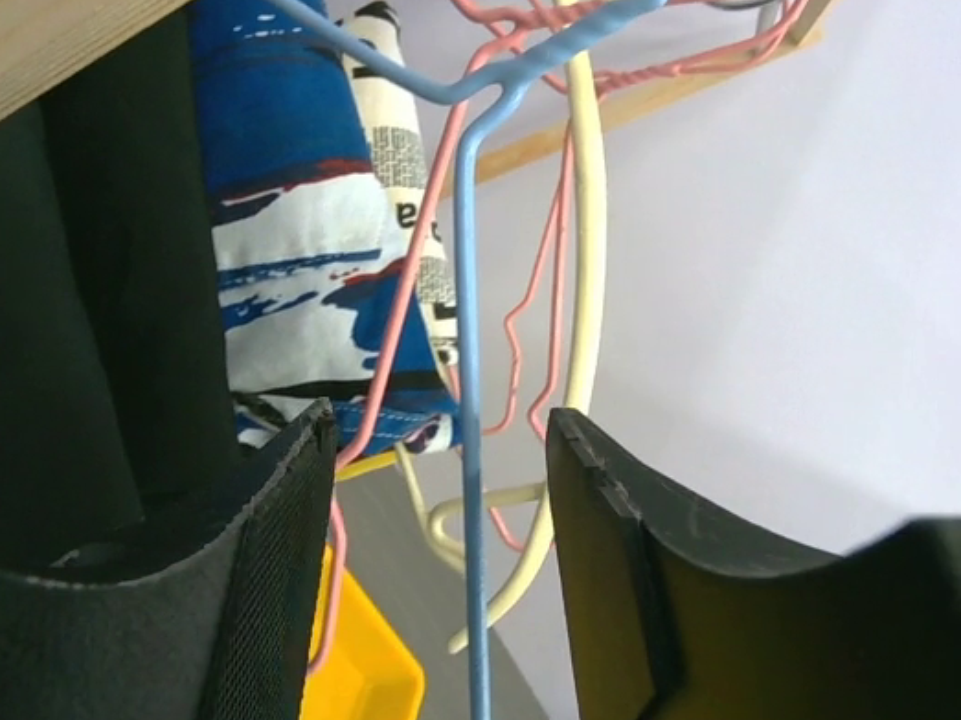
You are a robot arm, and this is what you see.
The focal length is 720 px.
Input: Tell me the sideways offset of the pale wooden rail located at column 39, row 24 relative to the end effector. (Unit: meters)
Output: From here, 0.061 m to the left.
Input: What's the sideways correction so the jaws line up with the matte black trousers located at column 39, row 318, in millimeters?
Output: 110 mm to the left or so.
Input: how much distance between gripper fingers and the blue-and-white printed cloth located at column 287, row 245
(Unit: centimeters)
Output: It measures 15.0 cm.
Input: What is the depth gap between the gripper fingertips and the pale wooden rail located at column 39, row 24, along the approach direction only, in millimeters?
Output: 25 mm forward.
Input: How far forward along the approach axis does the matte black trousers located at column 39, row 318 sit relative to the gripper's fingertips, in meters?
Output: It's 0.047 m.
